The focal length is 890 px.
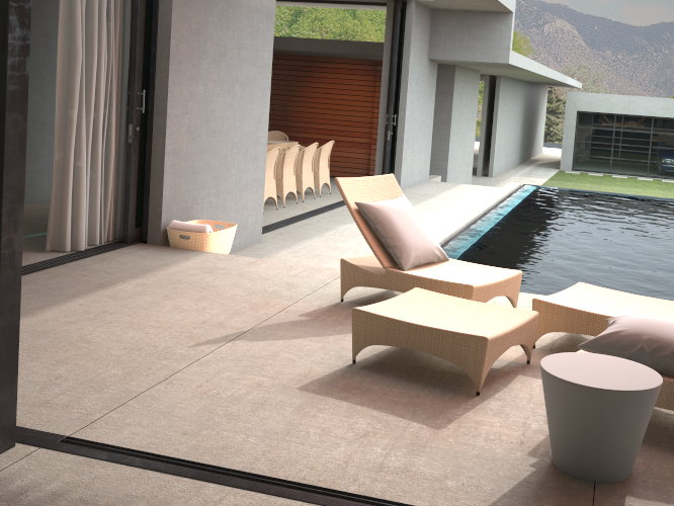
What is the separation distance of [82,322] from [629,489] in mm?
3150

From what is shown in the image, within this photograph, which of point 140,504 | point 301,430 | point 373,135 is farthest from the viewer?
point 373,135

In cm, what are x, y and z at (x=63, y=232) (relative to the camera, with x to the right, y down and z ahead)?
(-209, -17, 696)

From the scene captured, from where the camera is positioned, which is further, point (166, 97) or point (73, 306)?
point (166, 97)

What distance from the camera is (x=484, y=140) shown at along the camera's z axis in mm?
25981

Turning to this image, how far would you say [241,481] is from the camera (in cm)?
329

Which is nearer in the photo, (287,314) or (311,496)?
(311,496)

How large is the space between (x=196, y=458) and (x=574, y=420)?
1.44 metres

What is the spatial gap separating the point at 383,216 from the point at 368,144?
14305 millimetres

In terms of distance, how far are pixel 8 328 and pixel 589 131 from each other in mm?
29545

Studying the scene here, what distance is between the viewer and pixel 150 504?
3.09 m

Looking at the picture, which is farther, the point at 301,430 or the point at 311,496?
the point at 301,430

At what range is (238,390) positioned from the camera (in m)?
4.27

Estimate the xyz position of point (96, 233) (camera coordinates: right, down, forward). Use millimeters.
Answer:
(-1930, -166, 7294)

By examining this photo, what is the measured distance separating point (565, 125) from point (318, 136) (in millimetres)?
13515

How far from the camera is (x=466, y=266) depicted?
20.1 ft

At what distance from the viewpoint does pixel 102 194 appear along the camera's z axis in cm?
733

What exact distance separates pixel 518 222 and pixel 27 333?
880 centimetres

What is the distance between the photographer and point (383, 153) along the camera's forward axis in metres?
15.4

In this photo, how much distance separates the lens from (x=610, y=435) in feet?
11.2

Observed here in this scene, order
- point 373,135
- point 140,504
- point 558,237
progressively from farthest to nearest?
point 373,135, point 558,237, point 140,504

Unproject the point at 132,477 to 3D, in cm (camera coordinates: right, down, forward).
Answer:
(-72, 78, 328)

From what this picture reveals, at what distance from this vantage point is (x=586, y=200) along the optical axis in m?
15.9
